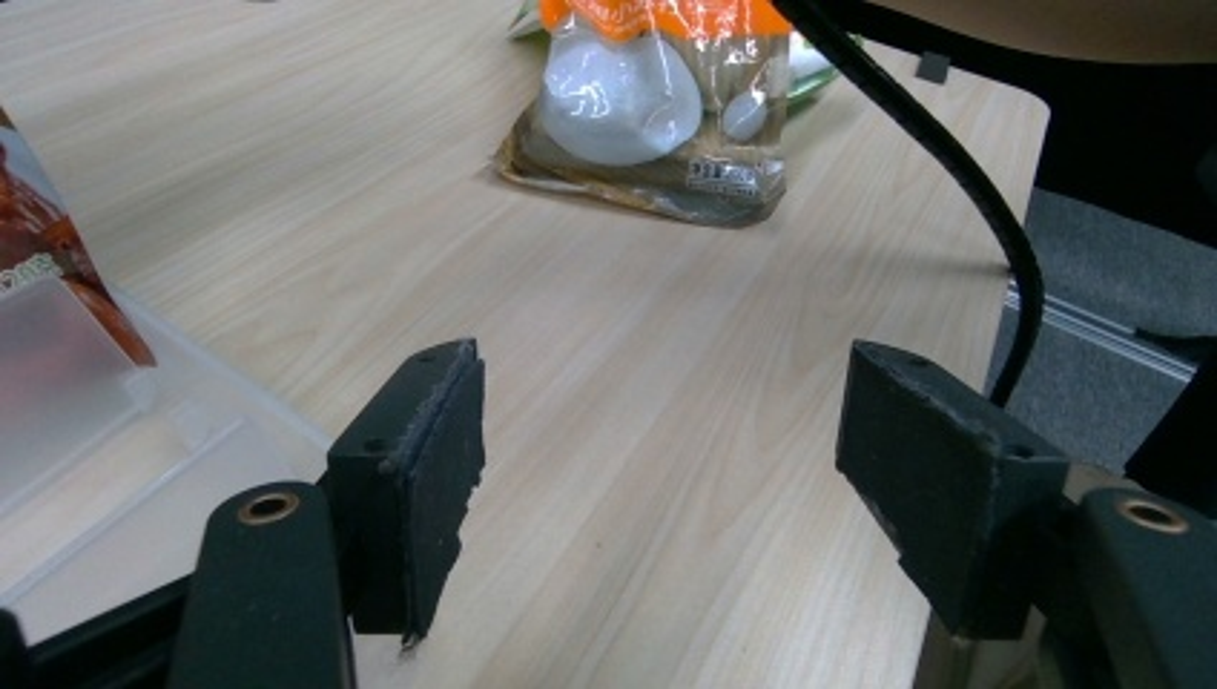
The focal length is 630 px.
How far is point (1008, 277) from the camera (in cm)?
30.6
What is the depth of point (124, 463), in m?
0.201
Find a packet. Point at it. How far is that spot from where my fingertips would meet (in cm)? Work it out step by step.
Where the fingertips would meet: at (661, 386), depth ≈ 11.4 cm
Packet: at (644, 133), depth ≈ 29.8 cm
Forward = object depth - fingertip depth = 29.8 - 11.4 = 18.4 cm
Right of the fingertips ≈ 0.7 cm
Down from the fingertips ≈ -10.9 cm
Distance = √(forward² + right² + down²) = √(18.4² + 0.7² + (-10.9)²) = 21.4 cm
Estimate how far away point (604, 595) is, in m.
0.188
